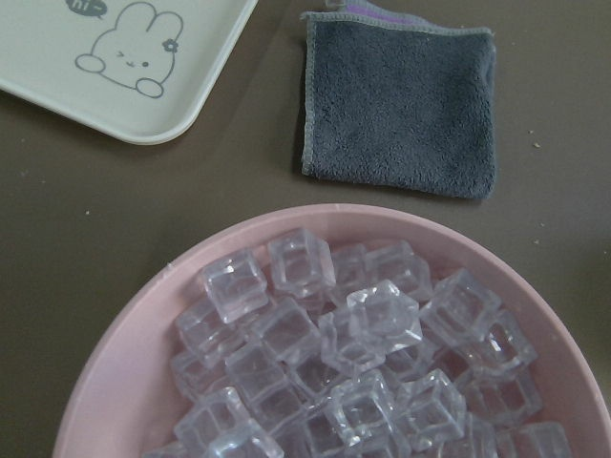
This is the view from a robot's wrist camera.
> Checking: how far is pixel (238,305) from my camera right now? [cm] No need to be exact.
I'd say 19 cm.
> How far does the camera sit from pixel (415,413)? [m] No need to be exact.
Looks like 0.18 m.
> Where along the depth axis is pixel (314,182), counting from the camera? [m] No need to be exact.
Looks like 0.28 m.
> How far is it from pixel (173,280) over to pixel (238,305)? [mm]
33 mm or so.
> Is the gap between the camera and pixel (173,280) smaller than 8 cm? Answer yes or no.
No.
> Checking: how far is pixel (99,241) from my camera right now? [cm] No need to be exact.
That's 26 cm.
